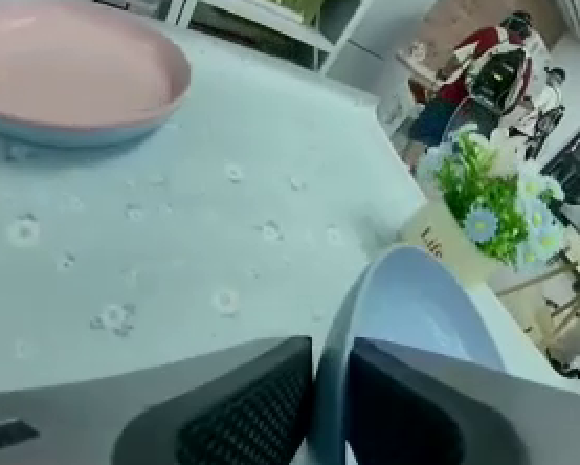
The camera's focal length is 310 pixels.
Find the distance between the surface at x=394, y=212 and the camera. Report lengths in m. 0.439 meters
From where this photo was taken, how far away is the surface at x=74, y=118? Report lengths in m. 0.269 meters
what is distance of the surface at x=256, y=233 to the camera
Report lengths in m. 0.293 meters
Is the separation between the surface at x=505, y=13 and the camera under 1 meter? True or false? false
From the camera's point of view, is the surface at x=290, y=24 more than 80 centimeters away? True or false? true
